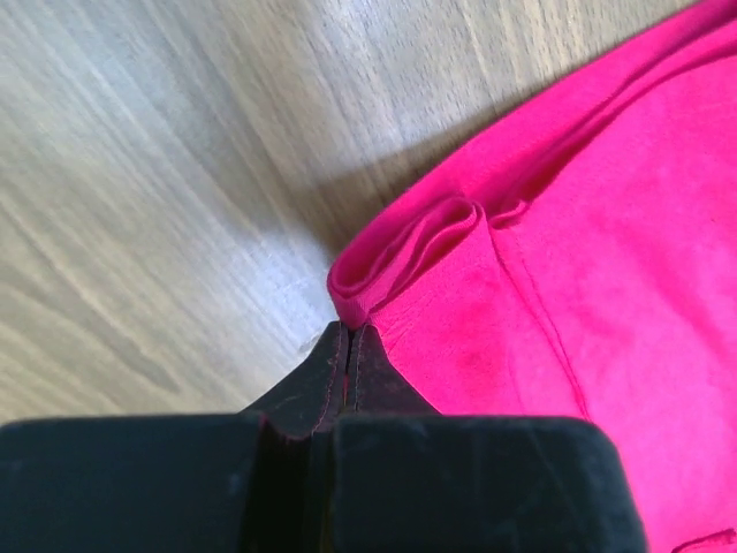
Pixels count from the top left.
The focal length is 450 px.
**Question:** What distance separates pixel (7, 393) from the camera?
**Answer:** About 17.6 centimeters

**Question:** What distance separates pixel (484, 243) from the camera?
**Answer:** About 16.9 centimeters

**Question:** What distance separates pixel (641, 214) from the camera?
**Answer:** About 18.2 centimeters

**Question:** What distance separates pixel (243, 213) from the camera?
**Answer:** About 15.6 centimeters

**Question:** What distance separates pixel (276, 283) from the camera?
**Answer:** About 17.3 centimeters

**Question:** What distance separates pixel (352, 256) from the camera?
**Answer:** About 16.5 centimeters

